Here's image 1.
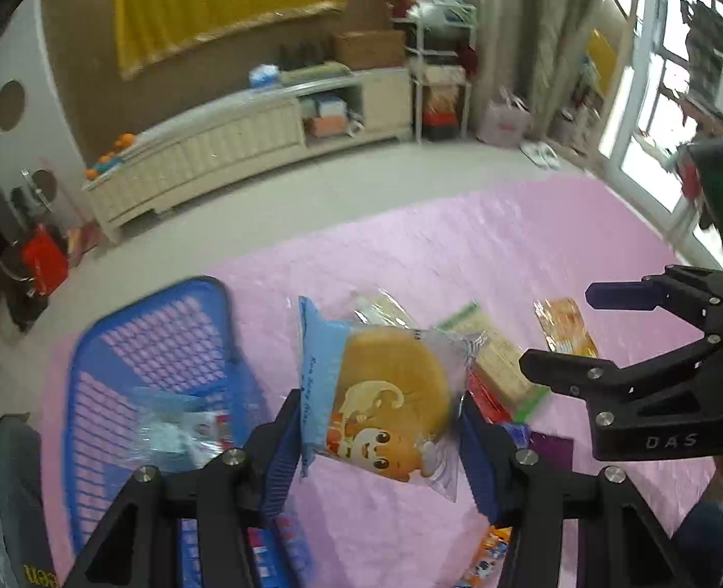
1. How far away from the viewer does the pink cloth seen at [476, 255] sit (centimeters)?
approximately 39.3 cm
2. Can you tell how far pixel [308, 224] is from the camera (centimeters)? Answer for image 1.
approximately 116.0 cm
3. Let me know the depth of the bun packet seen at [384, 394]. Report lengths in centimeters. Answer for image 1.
approximately 10.2 cm
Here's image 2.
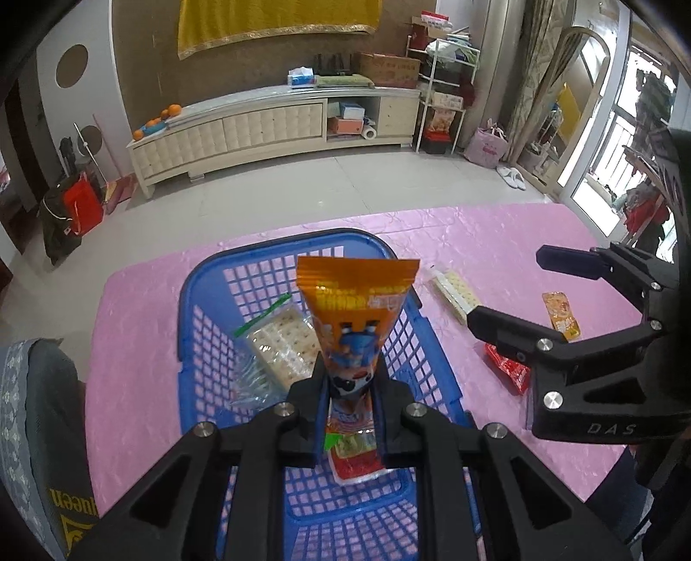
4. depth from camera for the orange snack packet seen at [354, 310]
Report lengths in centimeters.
approximately 6.5 cm
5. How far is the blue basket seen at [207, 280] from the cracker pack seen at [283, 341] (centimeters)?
approximately 8.4 cm
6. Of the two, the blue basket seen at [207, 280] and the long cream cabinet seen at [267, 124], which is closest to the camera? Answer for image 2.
the blue basket
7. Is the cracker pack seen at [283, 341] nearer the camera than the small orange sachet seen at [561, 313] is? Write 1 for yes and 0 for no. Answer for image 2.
1
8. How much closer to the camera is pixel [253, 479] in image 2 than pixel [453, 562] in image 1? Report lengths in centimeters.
13.6 cm
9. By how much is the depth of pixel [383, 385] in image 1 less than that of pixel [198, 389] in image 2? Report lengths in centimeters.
4.9 cm
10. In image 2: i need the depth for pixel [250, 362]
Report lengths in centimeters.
approximately 21.7 cm
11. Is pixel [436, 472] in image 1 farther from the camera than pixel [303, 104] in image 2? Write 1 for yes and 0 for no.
0
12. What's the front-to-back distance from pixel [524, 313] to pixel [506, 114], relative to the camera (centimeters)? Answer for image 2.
approximately 100.0 cm
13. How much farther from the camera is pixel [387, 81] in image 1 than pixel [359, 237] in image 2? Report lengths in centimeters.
104.2 cm
